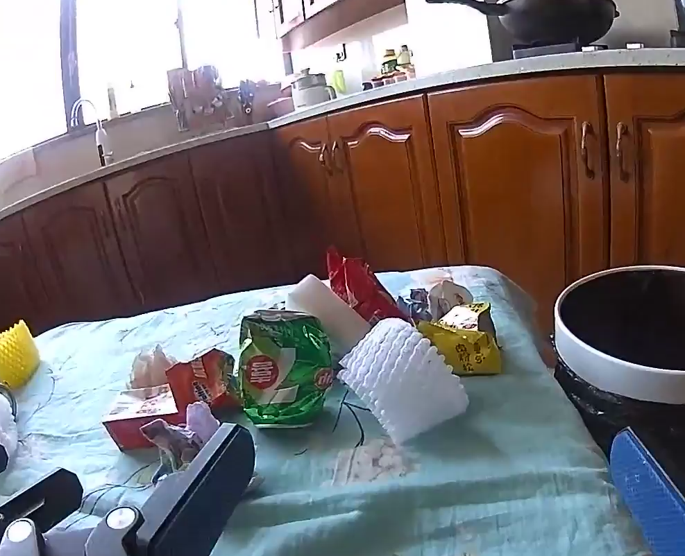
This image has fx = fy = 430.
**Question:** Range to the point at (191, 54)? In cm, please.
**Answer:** about 200.0 centimeters

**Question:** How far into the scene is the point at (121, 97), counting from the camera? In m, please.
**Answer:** about 1.805 meters

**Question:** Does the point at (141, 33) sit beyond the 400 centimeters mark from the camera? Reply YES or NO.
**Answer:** NO

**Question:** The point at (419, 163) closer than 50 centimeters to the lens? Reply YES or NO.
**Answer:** NO

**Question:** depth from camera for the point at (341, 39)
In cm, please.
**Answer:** about 197.4 centimeters

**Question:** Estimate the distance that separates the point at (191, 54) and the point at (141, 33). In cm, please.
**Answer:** about 32.7 centimeters

